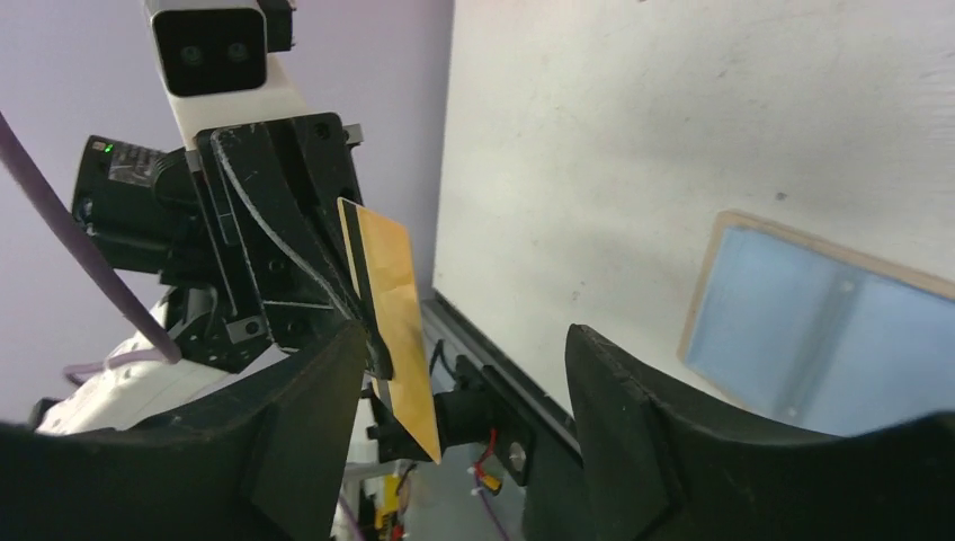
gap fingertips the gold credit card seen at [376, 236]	4.9 centimeters
